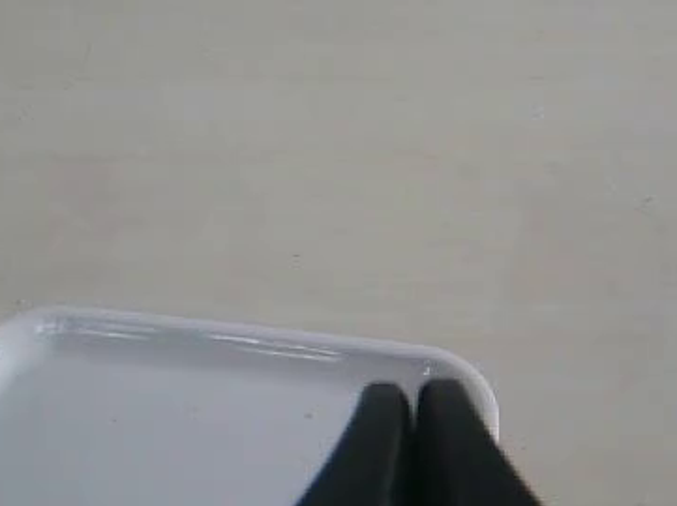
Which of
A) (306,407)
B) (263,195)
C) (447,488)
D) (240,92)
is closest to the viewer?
(447,488)

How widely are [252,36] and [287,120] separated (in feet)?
0.330

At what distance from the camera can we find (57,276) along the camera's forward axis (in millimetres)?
399

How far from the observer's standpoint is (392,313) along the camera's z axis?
381 millimetres

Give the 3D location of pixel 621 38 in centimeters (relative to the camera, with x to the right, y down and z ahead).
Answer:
(18.1, -13.8, 57.5)

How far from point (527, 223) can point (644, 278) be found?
6.0cm

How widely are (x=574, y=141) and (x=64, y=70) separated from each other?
0.287 metres

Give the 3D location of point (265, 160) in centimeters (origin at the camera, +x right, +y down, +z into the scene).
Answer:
(-3.7, -4.7, 46.6)

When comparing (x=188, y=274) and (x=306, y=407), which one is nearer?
(x=306, y=407)

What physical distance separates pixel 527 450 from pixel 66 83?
0.333 metres

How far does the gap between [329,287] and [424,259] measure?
4.6 cm

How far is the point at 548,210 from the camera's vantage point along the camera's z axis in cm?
43.5

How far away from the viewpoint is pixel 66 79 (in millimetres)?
523

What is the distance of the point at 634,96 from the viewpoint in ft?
1.703

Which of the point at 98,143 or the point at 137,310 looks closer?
the point at 137,310

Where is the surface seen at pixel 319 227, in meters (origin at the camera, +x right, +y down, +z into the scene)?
(-0.008, -0.012, 0.425)

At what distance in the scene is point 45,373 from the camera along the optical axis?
358mm

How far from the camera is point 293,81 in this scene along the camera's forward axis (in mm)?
527

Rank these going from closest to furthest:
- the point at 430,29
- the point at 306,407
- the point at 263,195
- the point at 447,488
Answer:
the point at 447,488 < the point at 306,407 < the point at 263,195 < the point at 430,29

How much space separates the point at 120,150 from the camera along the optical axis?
47.0 centimetres

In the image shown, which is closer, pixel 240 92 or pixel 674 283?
pixel 674 283

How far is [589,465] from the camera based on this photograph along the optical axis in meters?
0.322

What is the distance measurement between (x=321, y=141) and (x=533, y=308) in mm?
155
